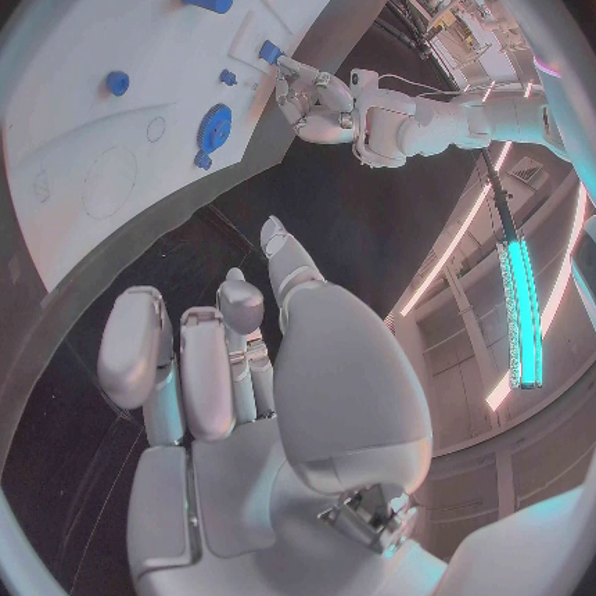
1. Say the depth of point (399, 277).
45.3 inches
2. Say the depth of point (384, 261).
43.1 inches
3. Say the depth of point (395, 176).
32.8 inches
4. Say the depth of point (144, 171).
5.8 inches
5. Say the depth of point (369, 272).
45.0 inches
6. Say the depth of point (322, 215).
37.9 inches
